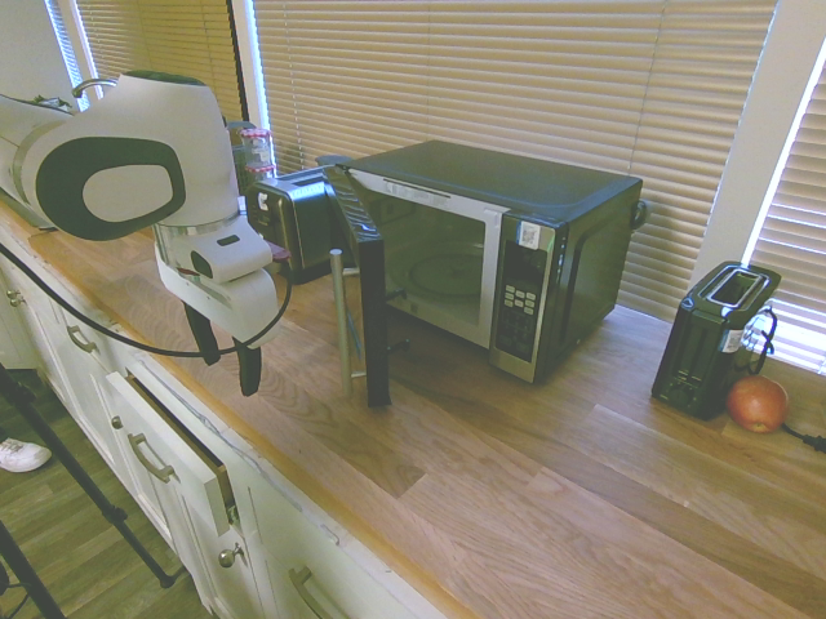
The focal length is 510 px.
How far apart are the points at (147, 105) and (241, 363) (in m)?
0.276
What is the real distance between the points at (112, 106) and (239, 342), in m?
0.252
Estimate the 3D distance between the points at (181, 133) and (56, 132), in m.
0.091
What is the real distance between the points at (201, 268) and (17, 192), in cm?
15.6
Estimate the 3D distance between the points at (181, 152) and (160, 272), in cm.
21.2
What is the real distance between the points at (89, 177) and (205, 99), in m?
0.125
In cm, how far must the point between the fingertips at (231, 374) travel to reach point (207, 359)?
4.2
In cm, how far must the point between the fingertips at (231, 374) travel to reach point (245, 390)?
5.1
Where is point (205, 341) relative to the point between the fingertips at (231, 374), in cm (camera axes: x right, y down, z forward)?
-3.3, -4.2, 0.0
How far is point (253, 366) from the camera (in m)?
0.592
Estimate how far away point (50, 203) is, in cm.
39.3
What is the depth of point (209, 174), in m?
0.478
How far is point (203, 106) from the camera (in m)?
0.456
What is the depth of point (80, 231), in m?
0.413
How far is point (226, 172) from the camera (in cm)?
49.5
